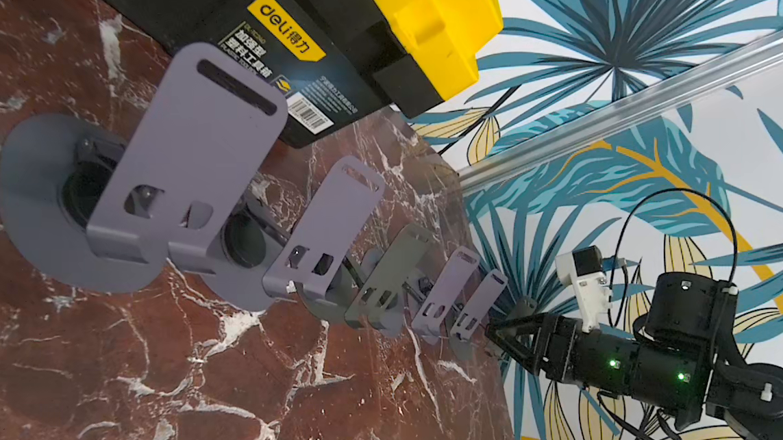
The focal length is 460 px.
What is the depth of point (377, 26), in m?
0.27
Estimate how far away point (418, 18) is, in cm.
26.6
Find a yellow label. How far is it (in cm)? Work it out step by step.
Pixel: (266, 10)
Endpoints: (256, 0), (317, 60)
Size in the image = √((317 − 256)² + (60 − 0)²) = 86 px
Physical size ≈ 4.9 cm
Depth = focal length × physical size ÷ size in the image = 460 × 4.9 ÷ 86 = 26.2 cm
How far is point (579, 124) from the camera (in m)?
0.76
